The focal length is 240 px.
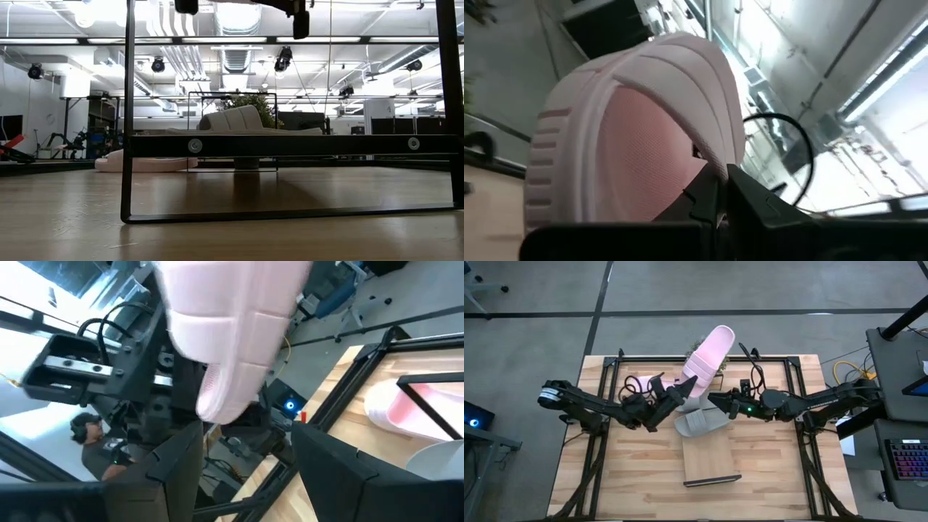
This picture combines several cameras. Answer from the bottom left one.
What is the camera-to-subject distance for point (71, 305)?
2788 millimetres

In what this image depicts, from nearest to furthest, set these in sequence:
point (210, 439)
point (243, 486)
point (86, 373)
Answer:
point (86, 373)
point (243, 486)
point (210, 439)

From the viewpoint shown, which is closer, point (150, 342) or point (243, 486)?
point (150, 342)

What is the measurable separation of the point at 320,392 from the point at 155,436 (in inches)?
25.75

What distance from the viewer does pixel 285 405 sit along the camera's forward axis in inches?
78.67

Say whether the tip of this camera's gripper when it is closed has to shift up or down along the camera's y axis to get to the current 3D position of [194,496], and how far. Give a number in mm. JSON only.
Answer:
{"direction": "down", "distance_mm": 21}

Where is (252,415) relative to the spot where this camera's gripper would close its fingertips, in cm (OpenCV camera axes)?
(0.8, 0.4, 9.0)

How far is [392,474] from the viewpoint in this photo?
2.45 inches

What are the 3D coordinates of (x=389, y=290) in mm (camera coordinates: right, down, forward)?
(1898, -1185, 2797)

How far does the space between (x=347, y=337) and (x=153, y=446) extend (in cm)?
300.7

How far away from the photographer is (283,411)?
198.6 centimetres

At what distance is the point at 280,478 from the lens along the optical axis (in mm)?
605

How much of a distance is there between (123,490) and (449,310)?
2.563 meters

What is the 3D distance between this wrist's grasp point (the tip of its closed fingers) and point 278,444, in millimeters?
515

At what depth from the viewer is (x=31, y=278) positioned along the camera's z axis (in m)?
2.172

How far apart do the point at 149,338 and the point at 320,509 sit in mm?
127

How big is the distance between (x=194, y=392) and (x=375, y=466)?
119 mm

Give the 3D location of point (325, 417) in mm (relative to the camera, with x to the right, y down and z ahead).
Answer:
(251, 75, 621)

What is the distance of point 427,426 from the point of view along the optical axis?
0.383 m

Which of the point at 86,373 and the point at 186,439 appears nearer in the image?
the point at 186,439

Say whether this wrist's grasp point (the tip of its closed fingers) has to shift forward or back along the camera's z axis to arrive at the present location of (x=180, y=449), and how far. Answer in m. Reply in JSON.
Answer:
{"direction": "back", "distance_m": 0.036}

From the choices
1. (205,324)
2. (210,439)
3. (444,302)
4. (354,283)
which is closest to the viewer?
(205,324)

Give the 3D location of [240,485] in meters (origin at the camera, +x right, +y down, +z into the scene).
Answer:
(0.070, 0.689, 1.689)

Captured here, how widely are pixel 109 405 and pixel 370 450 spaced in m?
0.469

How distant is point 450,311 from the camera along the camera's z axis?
181.1 cm

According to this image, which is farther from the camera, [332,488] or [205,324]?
[205,324]

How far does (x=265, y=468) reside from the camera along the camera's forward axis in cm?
72.5
